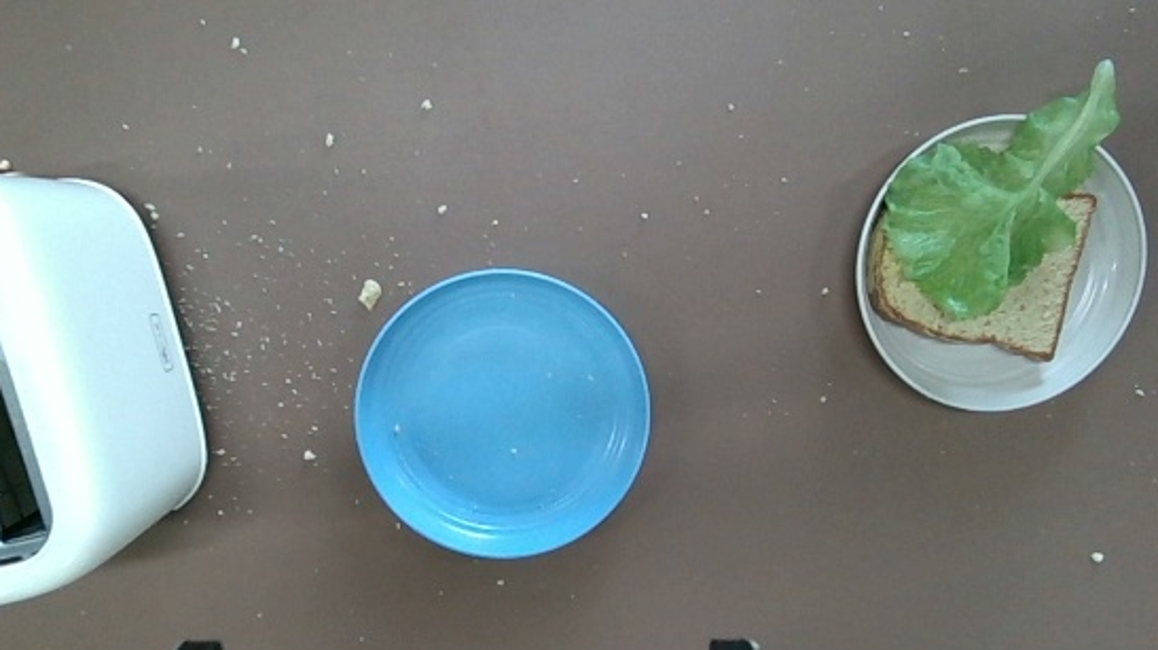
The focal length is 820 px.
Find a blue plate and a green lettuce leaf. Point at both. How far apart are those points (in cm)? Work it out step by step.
Blue plate: pixel (502, 401), depth ≈ 56.7 cm
Green lettuce leaf: pixel (976, 217), depth ≈ 51.7 cm
Difference in the image plane ≈ 32.5 cm
Depth difference = 56.7 − 51.7 = 5.0 cm
Straight-line distance = √(difference in the image plane² + depth difference²) = √(32.5² + 5.0²) = 32.9 cm
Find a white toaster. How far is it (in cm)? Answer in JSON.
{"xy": [17, 291], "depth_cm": 39.7}
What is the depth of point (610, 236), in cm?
55.9
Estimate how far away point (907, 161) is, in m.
0.54
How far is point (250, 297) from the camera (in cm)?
55.9
